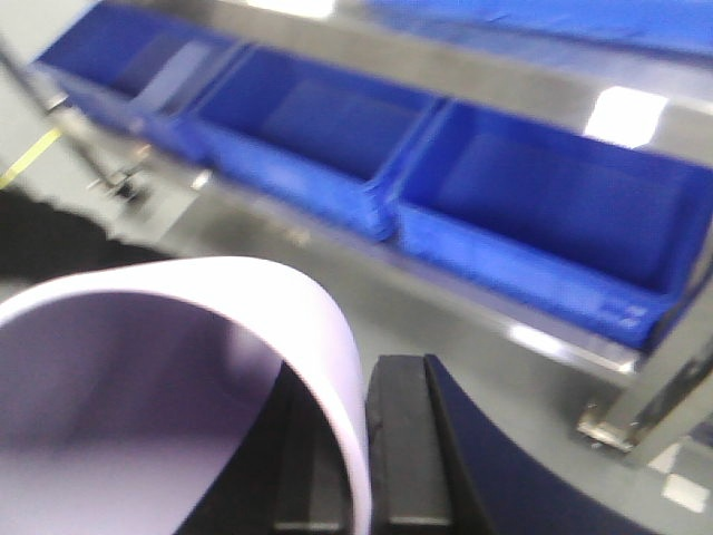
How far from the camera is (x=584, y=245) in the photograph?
908 mm

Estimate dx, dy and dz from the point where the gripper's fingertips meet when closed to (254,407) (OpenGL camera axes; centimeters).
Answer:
(-3.4, -2.3, -6.2)

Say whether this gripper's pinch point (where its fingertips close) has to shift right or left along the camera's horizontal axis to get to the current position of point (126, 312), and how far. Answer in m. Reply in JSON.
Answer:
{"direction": "left", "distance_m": 0.060}

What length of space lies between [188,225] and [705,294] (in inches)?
52.34

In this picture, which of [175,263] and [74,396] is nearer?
[175,263]

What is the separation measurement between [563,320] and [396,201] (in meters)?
0.319

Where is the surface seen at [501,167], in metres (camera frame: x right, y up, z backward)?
(0.268, 0.149, -1.016)

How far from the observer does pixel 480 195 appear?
991mm

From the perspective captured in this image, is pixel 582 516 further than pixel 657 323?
No

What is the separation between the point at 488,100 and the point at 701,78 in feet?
0.532

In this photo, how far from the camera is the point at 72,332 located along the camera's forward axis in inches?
5.07

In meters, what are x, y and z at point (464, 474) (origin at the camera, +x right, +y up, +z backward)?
(0.015, -0.032, -0.079)

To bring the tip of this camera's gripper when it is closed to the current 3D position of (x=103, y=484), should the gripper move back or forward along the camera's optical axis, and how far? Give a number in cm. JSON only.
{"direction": "forward", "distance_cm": 2.4}

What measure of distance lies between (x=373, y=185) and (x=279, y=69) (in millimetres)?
455

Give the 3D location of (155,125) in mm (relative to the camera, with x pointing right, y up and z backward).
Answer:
(-398, 244, -1096)

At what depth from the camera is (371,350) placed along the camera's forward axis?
4.248 ft

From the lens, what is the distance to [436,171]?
954mm

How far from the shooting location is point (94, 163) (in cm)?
153.2

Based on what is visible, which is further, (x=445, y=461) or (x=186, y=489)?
(x=186, y=489)

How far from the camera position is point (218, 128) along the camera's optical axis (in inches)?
39.59

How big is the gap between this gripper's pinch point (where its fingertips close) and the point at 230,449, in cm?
6.5

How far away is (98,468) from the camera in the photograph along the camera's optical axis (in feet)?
0.479

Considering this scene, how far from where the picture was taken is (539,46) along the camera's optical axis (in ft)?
1.554

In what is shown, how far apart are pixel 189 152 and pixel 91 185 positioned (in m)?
0.787

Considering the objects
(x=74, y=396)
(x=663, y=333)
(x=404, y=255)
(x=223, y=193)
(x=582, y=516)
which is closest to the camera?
(x=582, y=516)

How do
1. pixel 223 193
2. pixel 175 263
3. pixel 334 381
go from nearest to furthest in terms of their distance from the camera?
pixel 334 381
pixel 175 263
pixel 223 193

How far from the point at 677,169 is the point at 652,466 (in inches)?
21.98
